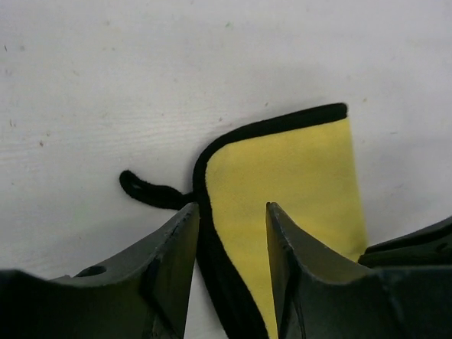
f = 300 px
[request] Compared with the yellow cloth at column 301, row 168, is the gripper farther left? Write 1 for yes and 0 for no.
[reply] 1
[request] Would the fingertips move past the yellow cloth at column 301, row 168 with the gripper advancing 140 millimeters? Write 1 for yes and 0 for no.
[reply] 1
[request] Considering only the vertical axis of the image, is the black edging at column 239, row 314 down or up from the yellow cloth at column 301, row 168?
[reply] down
